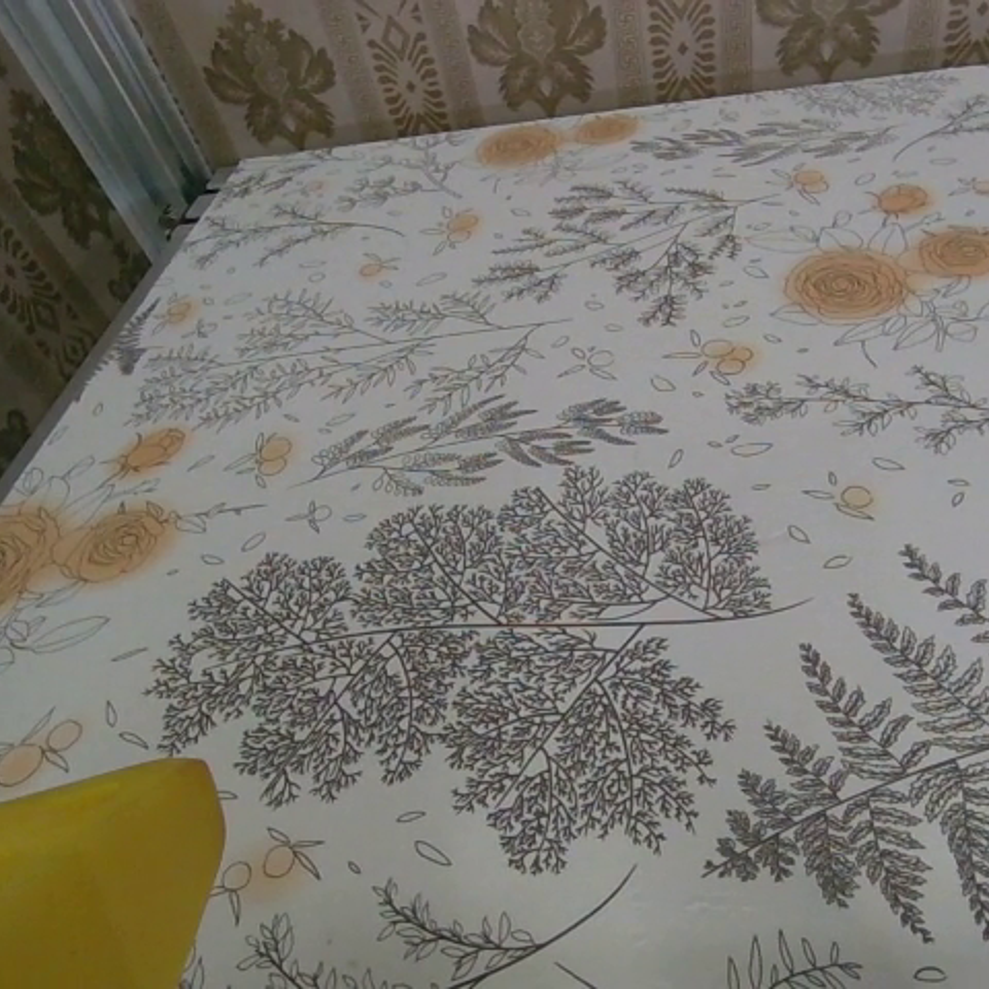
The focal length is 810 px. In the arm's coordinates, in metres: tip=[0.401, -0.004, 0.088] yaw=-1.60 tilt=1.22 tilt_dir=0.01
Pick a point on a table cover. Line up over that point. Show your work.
Table cover: at (619, 524)
Spot straight below the gripper: (669, 956)
Gap right in the image ≈ -0.006 m
Gap up in the image ≈ 0.103 m
Image right, in the arm's axes = (cos(yaw), sin(yaw)) = (cos(-1.60), sin(-1.60)) = (-0.029, -1.000)
Image up, in the arm's axes = (-sin(yaw), cos(yaw)) = (1.000, -0.029)
Move = gap right * image right + gap up * image up = -0.006 * (-0.029, -1.000) + 0.103 * (1.000, -0.029) = (0.103, 0.003) m
Target = tip + move = (0.401, -0.004) + (0.103, 0.003) = (0.504, -0.001) m
Distance to move = sqrt(0.103^2 + 0.003^2) = 0.103 m
Lined up before the move (within 0.02 m)? 0.103 >= 0.02, so no
